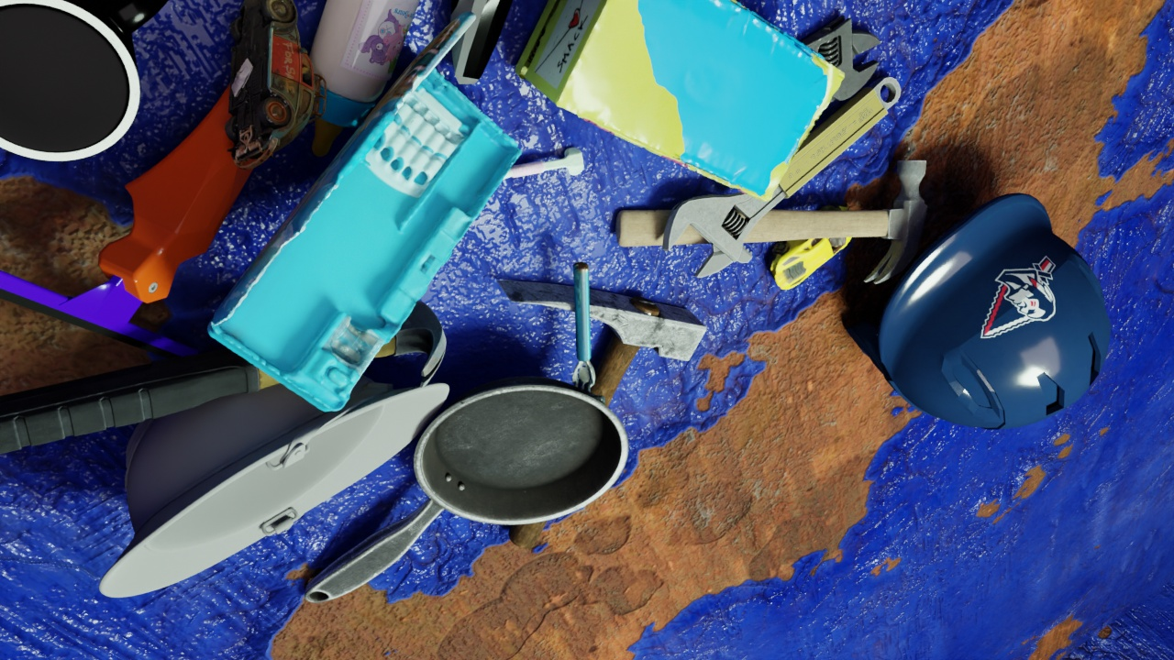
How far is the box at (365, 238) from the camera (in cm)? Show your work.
Opposite edges: (471, 17), (227, 349)
Real size ≈ 24.9 cm
Apparent size = √((471 - 227)² + (349 - 17)²) = 412 px
Focal length ≈ 840 px
Distance from the camera = focal length × real size / apparent size = 840 × 24.9 / 412 = 50.8 cm
